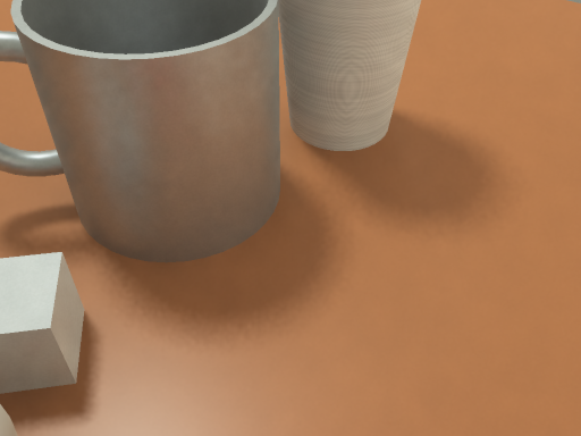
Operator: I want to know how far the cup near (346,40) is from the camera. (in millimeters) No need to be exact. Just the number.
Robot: 237
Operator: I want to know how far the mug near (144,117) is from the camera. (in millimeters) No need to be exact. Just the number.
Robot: 185
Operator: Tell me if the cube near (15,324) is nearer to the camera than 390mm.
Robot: yes
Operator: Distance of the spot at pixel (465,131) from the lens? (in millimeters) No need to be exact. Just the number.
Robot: 294
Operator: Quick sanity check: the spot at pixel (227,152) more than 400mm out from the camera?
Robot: no
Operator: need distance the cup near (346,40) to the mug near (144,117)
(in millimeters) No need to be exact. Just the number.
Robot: 93
